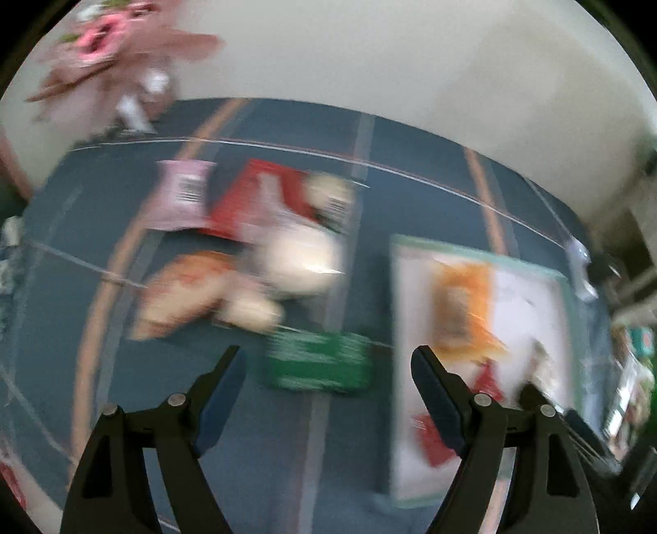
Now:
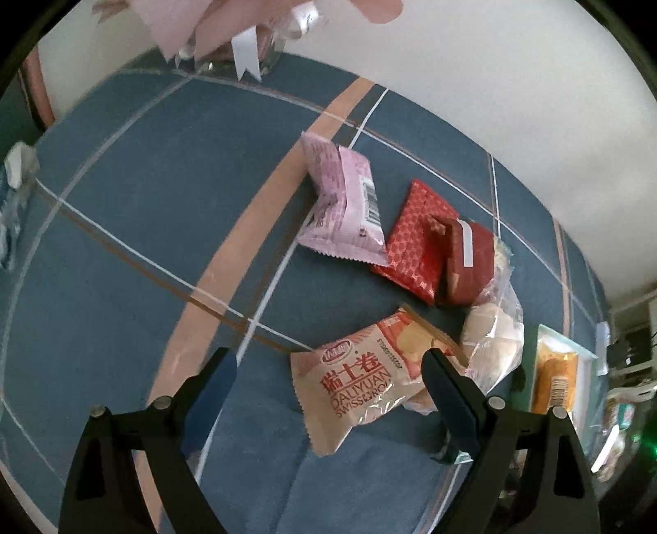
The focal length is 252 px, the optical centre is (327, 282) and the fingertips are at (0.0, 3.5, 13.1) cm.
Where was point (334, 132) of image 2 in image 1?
[192, 152]
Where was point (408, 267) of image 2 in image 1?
[225, 222]
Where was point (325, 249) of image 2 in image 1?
[164, 227]
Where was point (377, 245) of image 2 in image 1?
[192, 214]
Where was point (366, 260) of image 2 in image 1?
[189, 225]
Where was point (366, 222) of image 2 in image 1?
[181, 201]
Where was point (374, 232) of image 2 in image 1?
[190, 206]
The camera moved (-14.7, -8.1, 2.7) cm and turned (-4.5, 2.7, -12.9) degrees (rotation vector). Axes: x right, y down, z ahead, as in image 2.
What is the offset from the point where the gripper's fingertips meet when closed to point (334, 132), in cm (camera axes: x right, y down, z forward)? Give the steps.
Match in image 1: (192, 152)
Lens distortion: too large to triangulate
Depth by eye ≈ 22.2 cm
Right of the camera ≈ 0.7 cm
Down from the camera ≈ -15.1 cm
Offset = (right, down, depth) − fingertips = (0.7, -15.1, 22.2) − (0.0, 3.5, 13.1) = (0.7, -18.6, 9.1) cm
Between the fingers? no
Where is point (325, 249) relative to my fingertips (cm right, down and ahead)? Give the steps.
Match in image 1: (164, 227)
Lens distortion: too large to triangulate
Depth by eye ≈ 15.8 cm
Right of the camera = (x − centre x) × depth / focal length = (325 − 327) × 15.8 / 252 = -0.1 cm
Down from the camera = (y − centre y) × depth / focal length = (249 − 282) × 15.8 / 252 = -2.1 cm
Offset = (right, down, depth) − fingertips = (-0.1, -2.1, 15.8) − (0.0, 3.5, 13.1) = (-0.1, -5.6, 2.7) cm
Between the fingers? no
